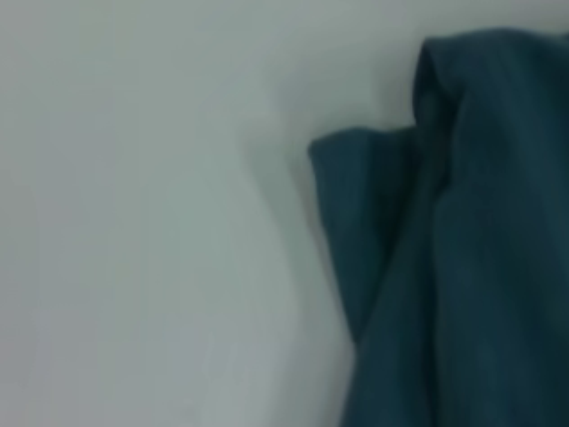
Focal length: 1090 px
> Distance, the spot at pixel (143, 184) to the shirt at (555, 343) in millimetres? A rough figure will do.
90 mm
> How long would a straight line from the spot at pixel (303, 301) to the spot at pixel (27, 413) be in millimetres? A rough figure will do.
61 mm
> In this picture, how far from the camera is the shirt at (555, 343) in millimetres? A rough figure will do.
219 mm
